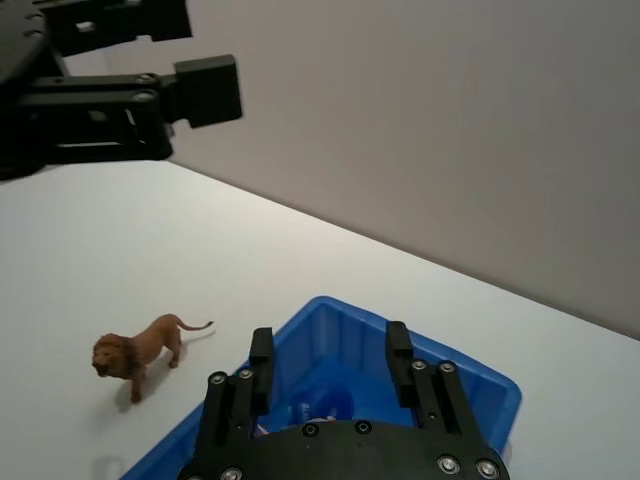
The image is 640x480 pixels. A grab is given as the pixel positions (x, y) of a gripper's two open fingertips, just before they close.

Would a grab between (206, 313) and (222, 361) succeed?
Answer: No

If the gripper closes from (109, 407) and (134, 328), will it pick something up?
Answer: Yes

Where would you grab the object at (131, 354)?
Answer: [[136, 326], [150, 378]]

